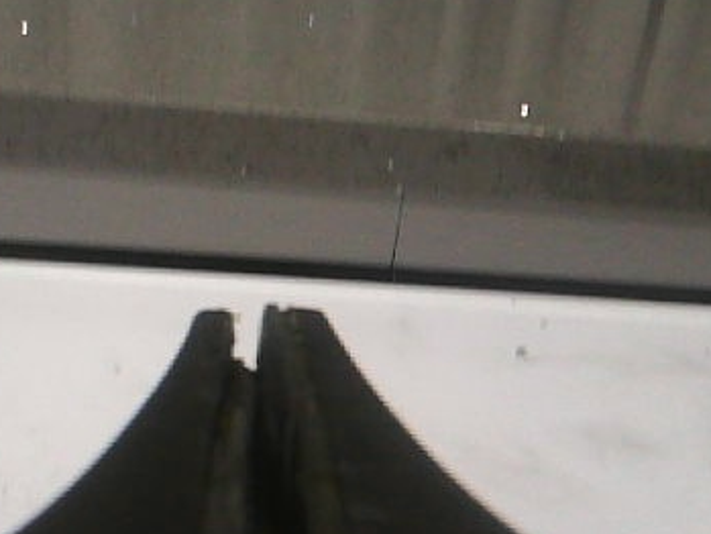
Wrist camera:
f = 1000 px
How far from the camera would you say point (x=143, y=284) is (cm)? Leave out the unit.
53.2

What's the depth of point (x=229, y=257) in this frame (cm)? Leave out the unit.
55.8

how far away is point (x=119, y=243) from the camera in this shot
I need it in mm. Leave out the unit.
545

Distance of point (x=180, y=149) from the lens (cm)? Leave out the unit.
51.7

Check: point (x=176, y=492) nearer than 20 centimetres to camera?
yes

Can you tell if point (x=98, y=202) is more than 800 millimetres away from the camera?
no

